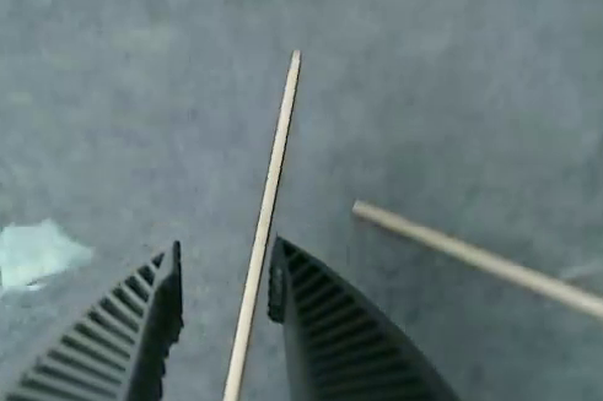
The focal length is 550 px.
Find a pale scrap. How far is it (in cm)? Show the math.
Position in the image: (33, 255)
Endpoints: (29, 225), (41, 289)
Size in the image = sqrt((41 - 29)**2 + (289 - 225)**2) = 65 px
Physical size ~ 3.6 cm
Depth = focal length * physical size / size in the image = 550 * 3.6 / 65 = 30.5 cm
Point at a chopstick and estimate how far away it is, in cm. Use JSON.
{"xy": [262, 229], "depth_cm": 27.1}
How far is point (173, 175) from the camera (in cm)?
29.4
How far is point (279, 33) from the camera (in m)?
0.32
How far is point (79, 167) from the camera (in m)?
0.30
